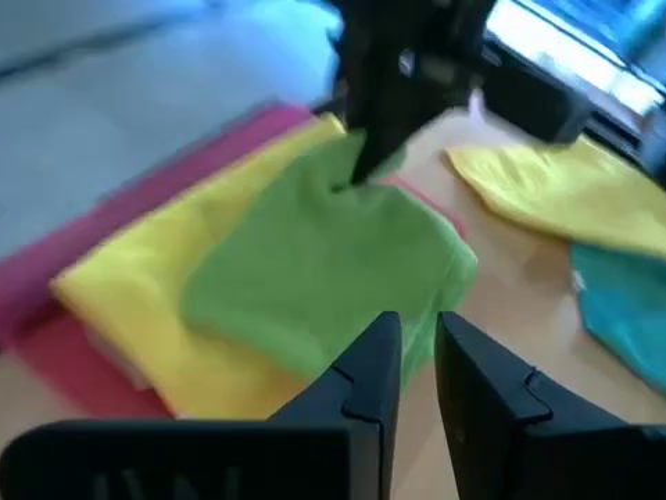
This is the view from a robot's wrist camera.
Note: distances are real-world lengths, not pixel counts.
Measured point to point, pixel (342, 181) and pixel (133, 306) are 135 mm apart.
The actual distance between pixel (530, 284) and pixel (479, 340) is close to 368 mm.
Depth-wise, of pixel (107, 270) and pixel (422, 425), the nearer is pixel (107, 270).
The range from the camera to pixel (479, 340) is 82 mm.
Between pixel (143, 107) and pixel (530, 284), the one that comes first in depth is pixel (530, 284).
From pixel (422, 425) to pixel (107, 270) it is 225 mm.
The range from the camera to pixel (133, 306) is 252 mm.
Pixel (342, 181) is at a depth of 274 mm.
